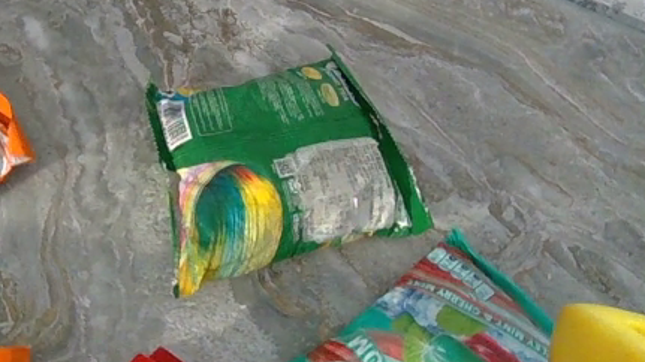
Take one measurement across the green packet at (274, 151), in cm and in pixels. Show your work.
Real span ≈ 10.7 cm
Endpoints: (255, 79), (302, 254)
Span in pixels = √((302 − 255)² + (254 − 79)²) = 181 px
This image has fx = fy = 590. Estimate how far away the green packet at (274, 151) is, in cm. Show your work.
Depth = focal length × real span ÷ span in pixels = 590 × 10.7 ÷ 181 = 34.9 cm
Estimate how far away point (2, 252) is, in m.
0.332
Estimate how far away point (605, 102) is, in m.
0.437
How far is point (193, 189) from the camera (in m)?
0.321
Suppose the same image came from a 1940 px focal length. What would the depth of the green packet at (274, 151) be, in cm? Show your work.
Depth = focal length × real span ÷ span in pixels = 1940 × 10.7 ÷ 181 = 114.7 cm
